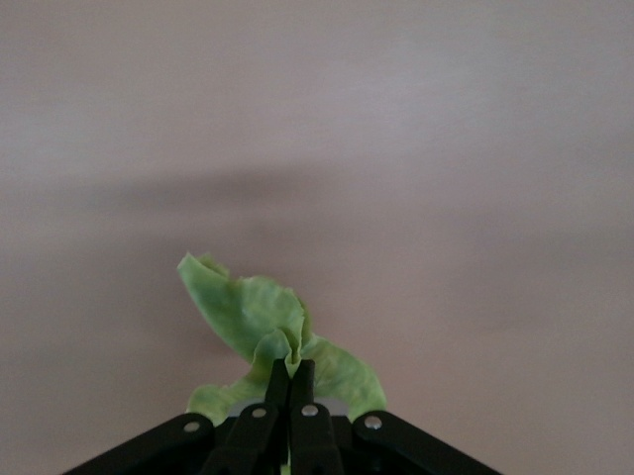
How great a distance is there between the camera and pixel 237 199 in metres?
0.358

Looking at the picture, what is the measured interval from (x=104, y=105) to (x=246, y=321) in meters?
0.282

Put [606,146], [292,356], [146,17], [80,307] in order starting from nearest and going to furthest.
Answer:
[292,356] < [146,17] < [606,146] < [80,307]

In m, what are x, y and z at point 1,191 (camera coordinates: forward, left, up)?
(0.357, 0.299, 0.045)

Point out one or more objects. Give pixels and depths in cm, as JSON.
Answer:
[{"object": "lettuce", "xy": [261, 327], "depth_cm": 16.3}]

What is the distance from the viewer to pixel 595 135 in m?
0.340

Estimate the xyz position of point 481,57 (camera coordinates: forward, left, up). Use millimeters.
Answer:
(325, -139, 155)

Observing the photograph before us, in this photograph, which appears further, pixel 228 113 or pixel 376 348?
pixel 376 348

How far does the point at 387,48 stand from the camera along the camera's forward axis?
32.4 cm

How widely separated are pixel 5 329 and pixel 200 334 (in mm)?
202

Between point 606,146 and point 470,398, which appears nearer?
point 606,146

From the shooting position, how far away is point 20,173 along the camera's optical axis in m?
0.353

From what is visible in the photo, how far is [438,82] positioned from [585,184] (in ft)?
0.552

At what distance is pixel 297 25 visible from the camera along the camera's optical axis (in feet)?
1.050

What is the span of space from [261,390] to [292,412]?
4.2cm

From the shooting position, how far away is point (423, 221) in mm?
361

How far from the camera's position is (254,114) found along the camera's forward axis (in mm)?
339

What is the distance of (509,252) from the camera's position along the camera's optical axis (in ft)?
1.208
